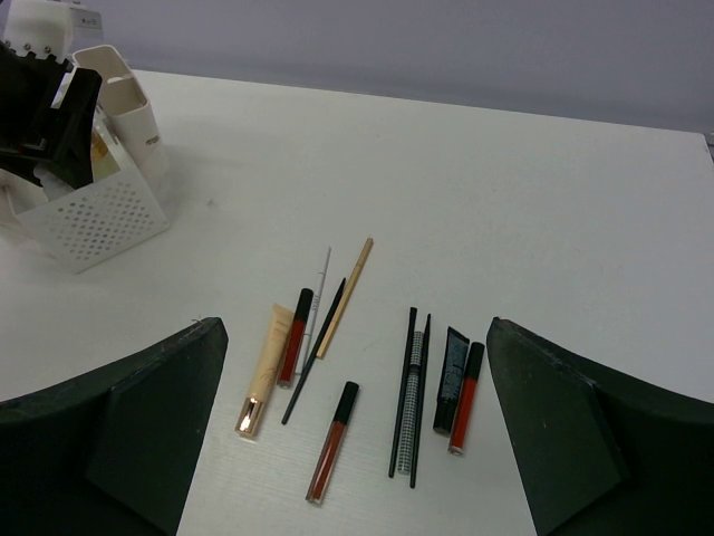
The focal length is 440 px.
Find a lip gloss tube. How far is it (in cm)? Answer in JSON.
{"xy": [331, 444], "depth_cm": 36.9}
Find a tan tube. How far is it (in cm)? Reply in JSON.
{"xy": [266, 369], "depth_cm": 40.4}
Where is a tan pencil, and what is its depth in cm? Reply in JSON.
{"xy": [345, 297], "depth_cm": 45.6}
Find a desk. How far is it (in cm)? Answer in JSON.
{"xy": [502, 190], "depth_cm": 54.1}
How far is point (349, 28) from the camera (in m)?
0.63
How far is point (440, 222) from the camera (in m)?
0.51
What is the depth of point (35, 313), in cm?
46.3
